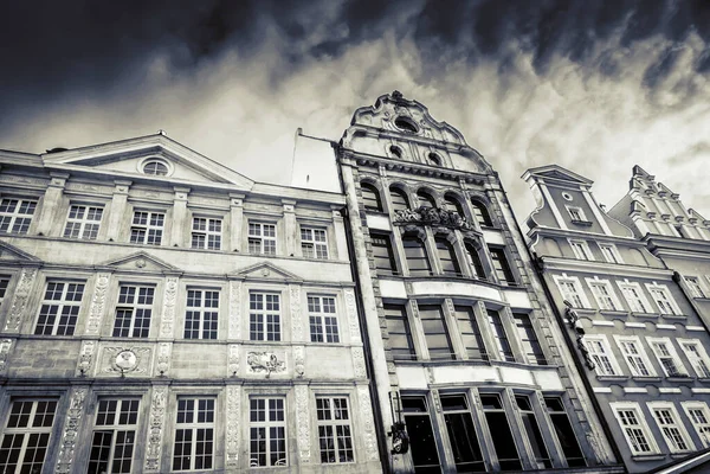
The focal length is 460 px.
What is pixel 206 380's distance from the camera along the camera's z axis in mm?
14898

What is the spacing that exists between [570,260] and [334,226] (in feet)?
41.8

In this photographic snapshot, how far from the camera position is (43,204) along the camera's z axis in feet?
56.4

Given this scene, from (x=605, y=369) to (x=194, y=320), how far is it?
17.9 metres

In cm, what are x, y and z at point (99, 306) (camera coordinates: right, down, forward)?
(-847, 230, 1539)

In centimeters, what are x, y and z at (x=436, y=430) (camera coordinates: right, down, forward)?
(295, 704, 1686)

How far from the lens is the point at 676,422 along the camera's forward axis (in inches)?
798

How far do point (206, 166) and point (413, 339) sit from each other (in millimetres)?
11533

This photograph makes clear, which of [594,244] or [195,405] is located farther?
[594,244]

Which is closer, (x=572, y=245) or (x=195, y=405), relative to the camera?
(x=195, y=405)

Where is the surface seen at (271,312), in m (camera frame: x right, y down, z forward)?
(-3.14, 2.83, 17.44)

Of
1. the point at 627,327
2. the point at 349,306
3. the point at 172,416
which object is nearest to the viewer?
the point at 172,416

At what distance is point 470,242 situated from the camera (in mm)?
23922

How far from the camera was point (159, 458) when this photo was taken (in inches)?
520

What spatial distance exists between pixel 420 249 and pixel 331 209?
4.78m

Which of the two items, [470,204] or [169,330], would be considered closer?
[169,330]

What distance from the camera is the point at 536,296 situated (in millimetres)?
22281

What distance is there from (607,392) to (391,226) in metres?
11.9

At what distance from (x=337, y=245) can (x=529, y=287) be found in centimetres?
975

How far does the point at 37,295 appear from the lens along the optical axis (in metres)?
15.1

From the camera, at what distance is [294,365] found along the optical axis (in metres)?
16.2

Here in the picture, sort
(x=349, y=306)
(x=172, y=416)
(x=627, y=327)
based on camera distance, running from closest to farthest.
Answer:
(x=172, y=416)
(x=349, y=306)
(x=627, y=327)

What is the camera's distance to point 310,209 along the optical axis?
21312 mm
